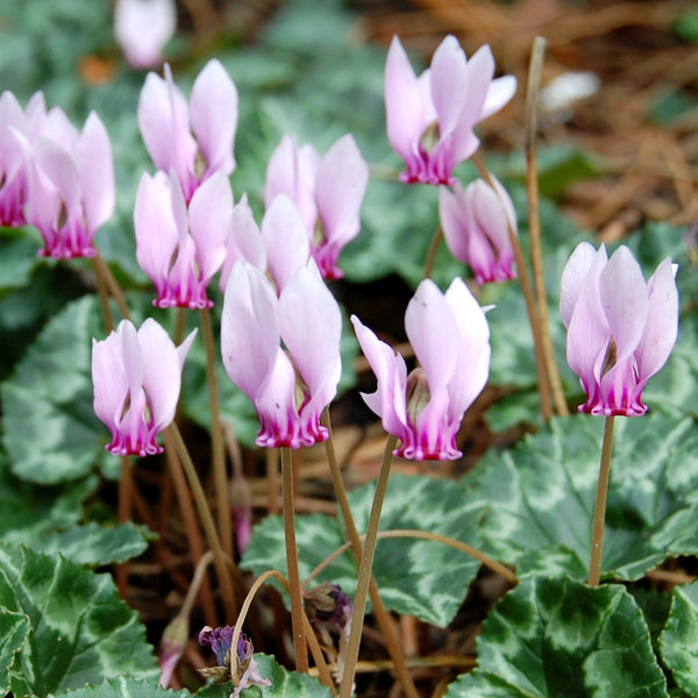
Compare the depth of the swept-back petal at (249, 329) and the flower stem at (536, 221). Which is farther? Reply in plain English.
The flower stem, I'd say.
Does the pink cyclamen flower at (275, 367) or the silver-marked leaf at (394, 558) sit farther from the camera? Reply in plain English.
I think the silver-marked leaf.
What's the z-distance of the variegated green leaf at (564, 645) from the camera? (in cm) Reply in plain English.
Depth: 27.1 centimetres.
I'd like to know which is nearer the camera: point (262, 371) or point (296, 185). Reply in plain English.
That's point (262, 371).
How far is point (8, 555) from where the picture was taken? (in cm) Reply in plain English.
27.2 centimetres from the camera.
Based on this photo, what's the distance between the pink cyclamen flower at (275, 367) and the variegated green leaf at (564, 645)? (in cm) Reply in plain English.
Close to 7.6 centimetres.
What's the depth to point (179, 279)? (in cm) Reply in plain English.
Roughly 26.8 centimetres from the viewpoint.
